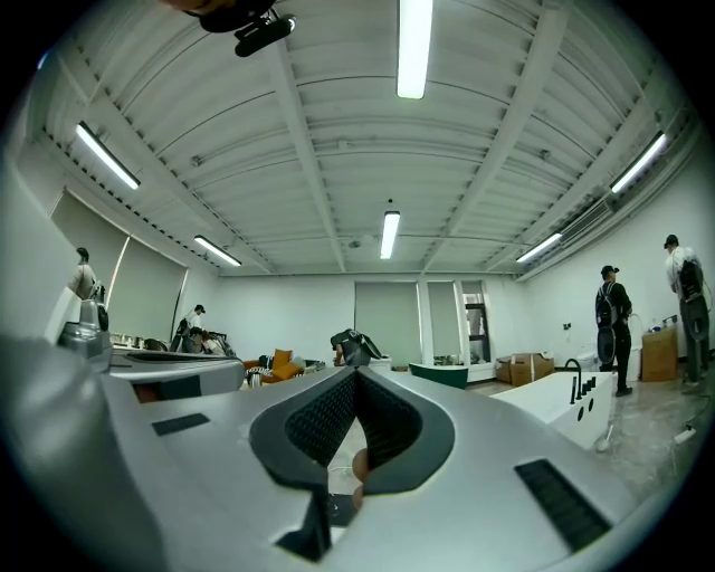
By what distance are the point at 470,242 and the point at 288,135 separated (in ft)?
11.123

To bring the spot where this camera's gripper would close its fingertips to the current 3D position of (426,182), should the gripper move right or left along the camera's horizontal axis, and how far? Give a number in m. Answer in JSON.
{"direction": "right", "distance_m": 0.832}

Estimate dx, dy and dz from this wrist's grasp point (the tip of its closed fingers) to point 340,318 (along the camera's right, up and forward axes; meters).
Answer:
(-0.401, -0.740, 3.735)

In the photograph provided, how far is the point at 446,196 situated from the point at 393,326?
9.460ft

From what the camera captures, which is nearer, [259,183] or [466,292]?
[259,183]

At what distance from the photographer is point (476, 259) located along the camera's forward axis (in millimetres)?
3561

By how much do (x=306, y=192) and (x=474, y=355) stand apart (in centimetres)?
496.2

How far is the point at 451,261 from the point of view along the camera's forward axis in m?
3.739

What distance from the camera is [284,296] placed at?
401.0cm

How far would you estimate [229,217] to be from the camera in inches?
88.79

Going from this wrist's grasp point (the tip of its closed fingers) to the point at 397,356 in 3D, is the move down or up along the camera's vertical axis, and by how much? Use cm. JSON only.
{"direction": "down", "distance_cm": 159.2}

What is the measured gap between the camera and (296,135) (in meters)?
1.104

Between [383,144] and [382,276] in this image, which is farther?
[382,276]

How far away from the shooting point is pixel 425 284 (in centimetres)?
403.1

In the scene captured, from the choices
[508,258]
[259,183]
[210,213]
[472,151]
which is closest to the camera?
[472,151]

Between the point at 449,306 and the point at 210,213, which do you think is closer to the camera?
the point at 210,213

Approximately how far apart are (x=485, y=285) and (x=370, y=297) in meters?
3.141

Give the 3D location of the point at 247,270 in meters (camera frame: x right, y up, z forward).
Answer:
(-3.004, 0.378, 4.112)

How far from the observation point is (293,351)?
3.598m

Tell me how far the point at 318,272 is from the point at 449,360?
379.3cm

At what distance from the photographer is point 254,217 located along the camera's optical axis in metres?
2.324

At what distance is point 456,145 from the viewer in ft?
4.182

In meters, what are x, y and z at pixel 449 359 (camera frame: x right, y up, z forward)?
(2.185, -1.774, 3.539)

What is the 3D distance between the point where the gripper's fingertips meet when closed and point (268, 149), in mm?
2110

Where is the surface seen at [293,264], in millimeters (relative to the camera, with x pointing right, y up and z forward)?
(-1603, 511, 4020)

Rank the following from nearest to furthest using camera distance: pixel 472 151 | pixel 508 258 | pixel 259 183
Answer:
pixel 472 151 → pixel 259 183 → pixel 508 258

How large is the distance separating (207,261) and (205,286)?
679mm
